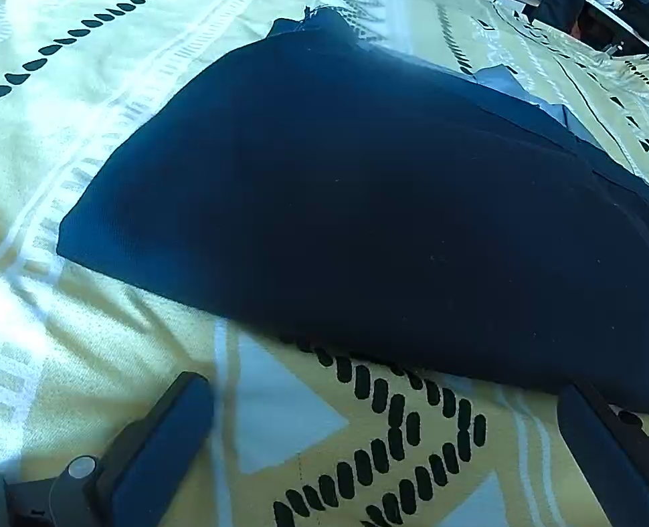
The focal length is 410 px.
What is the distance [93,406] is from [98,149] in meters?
0.114

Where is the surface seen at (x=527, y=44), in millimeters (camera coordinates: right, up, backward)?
(355, 405, -609)

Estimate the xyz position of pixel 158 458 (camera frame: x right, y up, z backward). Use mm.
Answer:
(-39, -44, -81)

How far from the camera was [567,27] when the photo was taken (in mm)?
1065

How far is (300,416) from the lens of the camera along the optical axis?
116 millimetres

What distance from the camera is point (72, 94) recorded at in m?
0.180

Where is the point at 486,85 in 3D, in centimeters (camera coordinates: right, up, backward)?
(14.2, 16.3, -32.9)

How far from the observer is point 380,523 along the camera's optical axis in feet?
0.325

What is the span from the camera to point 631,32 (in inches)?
37.58

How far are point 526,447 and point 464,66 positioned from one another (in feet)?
1.287

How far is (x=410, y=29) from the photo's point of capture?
0.414 m

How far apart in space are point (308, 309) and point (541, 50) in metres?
0.753

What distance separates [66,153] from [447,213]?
0.172 metres

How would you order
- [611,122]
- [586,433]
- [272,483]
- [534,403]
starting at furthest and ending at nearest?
[611,122] > [534,403] > [272,483] > [586,433]

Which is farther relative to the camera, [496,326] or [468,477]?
[496,326]

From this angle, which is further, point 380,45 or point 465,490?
point 380,45

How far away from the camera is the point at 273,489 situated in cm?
10.0

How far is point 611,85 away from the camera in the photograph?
0.683 metres

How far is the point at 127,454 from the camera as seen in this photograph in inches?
2.93

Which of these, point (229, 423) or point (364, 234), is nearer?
point (229, 423)

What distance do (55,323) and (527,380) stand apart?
167mm

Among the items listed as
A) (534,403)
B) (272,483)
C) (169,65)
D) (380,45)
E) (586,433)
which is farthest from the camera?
(380,45)

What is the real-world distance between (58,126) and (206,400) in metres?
0.154
